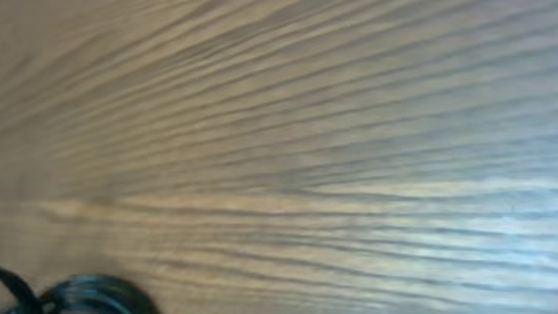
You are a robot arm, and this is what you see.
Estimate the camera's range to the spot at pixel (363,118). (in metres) 0.26 metres, roughly.
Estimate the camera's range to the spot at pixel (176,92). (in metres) 0.32 metres, roughly.
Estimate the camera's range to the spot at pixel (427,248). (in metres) 0.23 metres, roughly.
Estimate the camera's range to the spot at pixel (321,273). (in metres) 0.25 metres, roughly.
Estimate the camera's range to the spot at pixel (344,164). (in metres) 0.26 metres, roughly.
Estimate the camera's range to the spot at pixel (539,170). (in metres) 0.21 metres, roughly.
